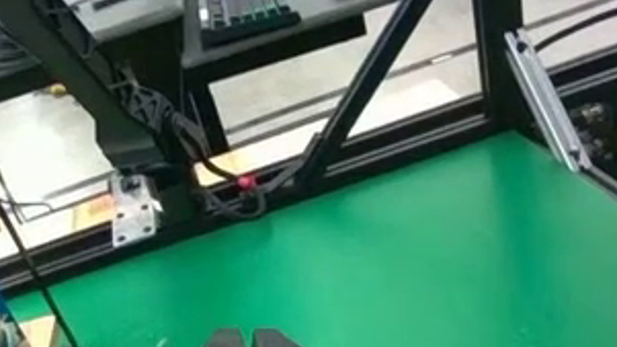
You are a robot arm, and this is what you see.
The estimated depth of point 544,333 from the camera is 50.2 centimeters.
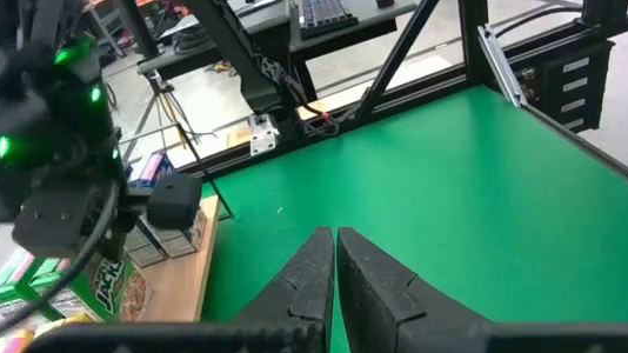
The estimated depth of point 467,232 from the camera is 45.6 centimeters.
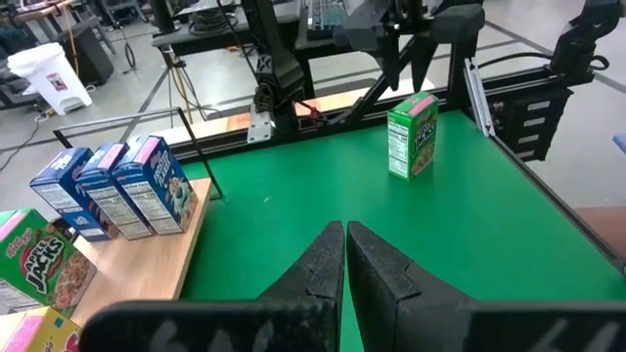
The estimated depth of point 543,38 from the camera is 270.5 centimeters.
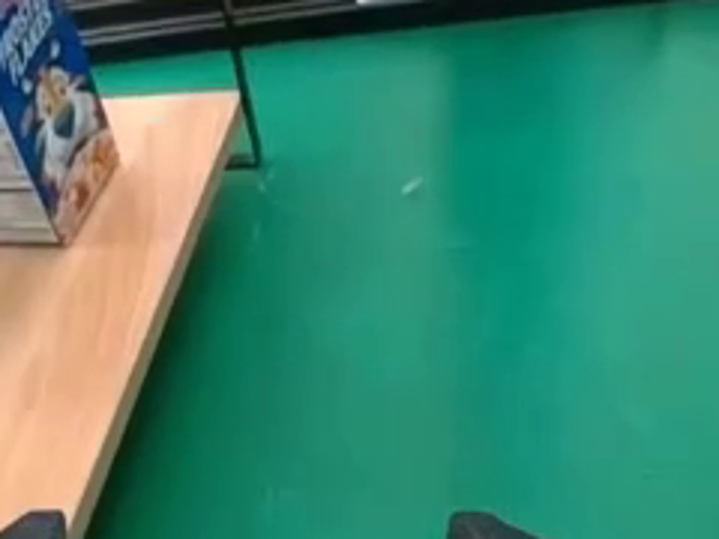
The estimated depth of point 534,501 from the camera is 36.9 centimeters.
